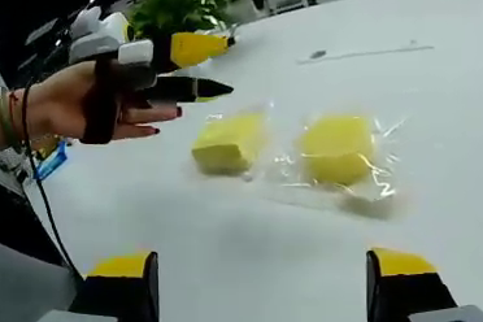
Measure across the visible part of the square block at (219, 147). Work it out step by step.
Physical span ≈ 10.8 cm
Edge pixels: (192, 155), (265, 136)
Apparent span = √((265 − 192)² + (155 − 136)²) = 75 px
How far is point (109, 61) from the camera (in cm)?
23.3
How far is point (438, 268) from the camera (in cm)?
16.1
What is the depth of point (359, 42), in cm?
56.3
